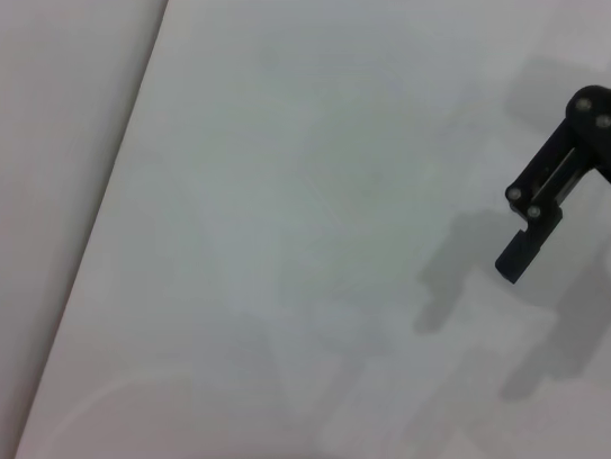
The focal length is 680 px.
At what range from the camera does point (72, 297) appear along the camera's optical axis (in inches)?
16.35

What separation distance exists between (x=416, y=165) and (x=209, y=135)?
13.5 centimetres

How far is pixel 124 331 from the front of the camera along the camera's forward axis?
0.400 metres

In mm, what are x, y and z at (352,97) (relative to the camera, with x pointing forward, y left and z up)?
(432, -30, 84)

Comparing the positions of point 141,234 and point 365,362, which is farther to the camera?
point 141,234

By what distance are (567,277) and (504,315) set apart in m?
0.038

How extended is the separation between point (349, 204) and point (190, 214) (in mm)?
99

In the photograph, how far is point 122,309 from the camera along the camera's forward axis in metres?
0.406

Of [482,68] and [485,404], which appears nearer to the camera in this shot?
[485,404]

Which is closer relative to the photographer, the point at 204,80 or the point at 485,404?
the point at 485,404

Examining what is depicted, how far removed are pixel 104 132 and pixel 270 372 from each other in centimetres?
19.2

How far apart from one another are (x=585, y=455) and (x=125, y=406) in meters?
0.237

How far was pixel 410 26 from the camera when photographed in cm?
44.5

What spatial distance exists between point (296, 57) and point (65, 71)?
145 mm

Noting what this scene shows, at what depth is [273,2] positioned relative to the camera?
0.475 metres

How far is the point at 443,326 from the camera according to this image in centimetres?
36.2

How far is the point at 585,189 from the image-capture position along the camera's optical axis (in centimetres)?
37.7

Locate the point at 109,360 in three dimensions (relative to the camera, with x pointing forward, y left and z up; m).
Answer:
(0.395, 0.113, -0.076)

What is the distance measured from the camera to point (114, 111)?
44.6cm

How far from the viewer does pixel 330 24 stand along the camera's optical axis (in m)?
0.459

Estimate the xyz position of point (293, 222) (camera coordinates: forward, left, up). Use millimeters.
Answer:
(405, 7, 4)
